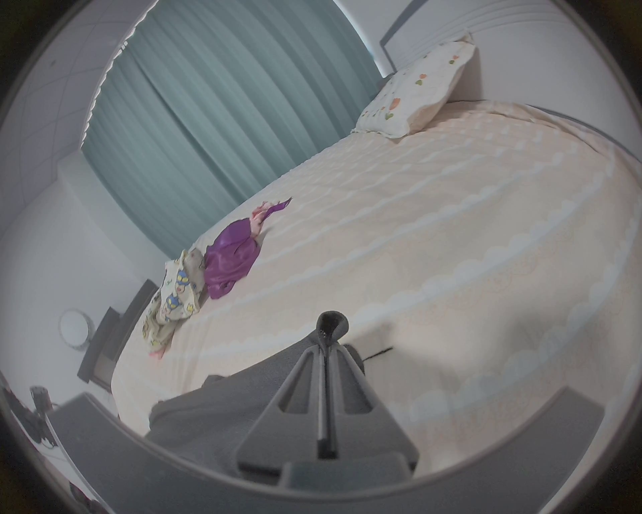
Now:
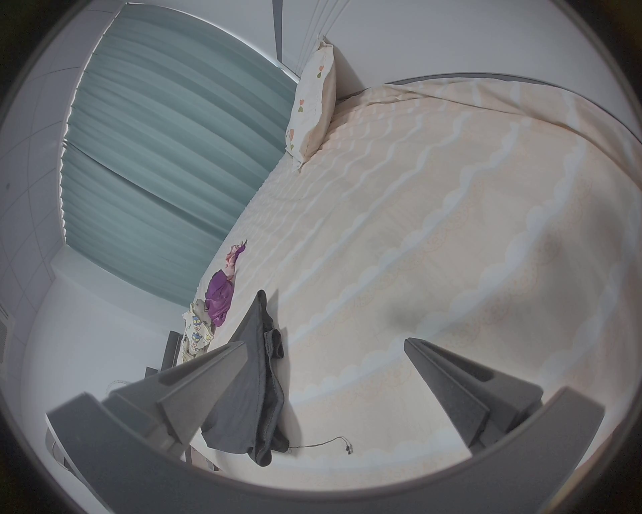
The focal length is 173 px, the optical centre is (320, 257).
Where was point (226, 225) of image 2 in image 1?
[250, 191]
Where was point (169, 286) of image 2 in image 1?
[165, 234]
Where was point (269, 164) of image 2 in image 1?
[321, 145]
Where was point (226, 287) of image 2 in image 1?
[247, 245]
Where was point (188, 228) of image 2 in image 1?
[209, 179]
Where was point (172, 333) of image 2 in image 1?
[147, 282]
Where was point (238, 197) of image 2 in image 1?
[275, 168]
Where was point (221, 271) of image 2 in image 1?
[246, 220]
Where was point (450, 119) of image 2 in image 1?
out of view
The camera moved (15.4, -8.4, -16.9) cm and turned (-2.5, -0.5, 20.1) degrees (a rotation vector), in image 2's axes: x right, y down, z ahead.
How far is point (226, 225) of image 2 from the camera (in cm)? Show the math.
In image 1: (250, 191)
Lens distortion: too large to triangulate
Depth ≈ 166.7 cm
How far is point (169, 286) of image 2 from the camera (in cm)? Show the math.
In image 1: (165, 234)
Lens distortion: too large to triangulate
Depth ≈ 200.8 cm
